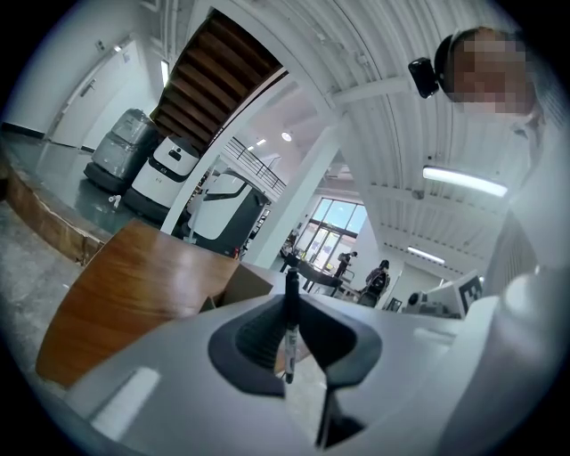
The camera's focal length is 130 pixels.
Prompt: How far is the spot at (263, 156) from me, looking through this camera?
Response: Approximately 660.1 cm

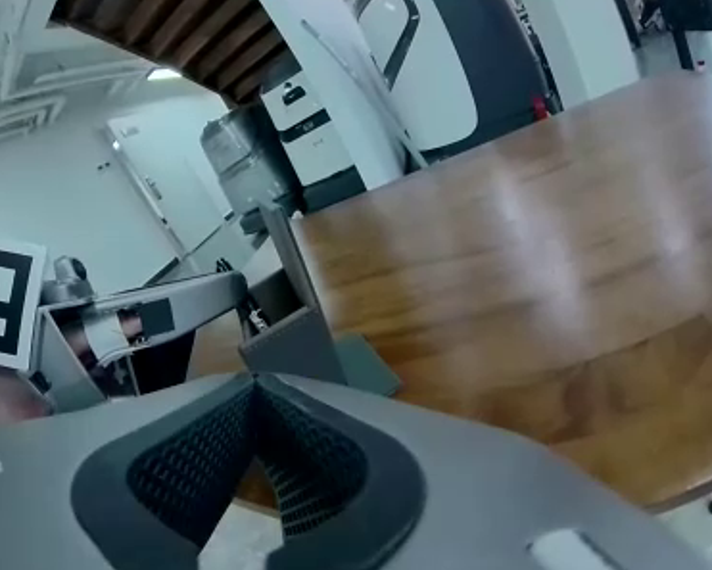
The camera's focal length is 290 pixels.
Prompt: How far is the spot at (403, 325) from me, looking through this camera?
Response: Approximately 27.9 cm

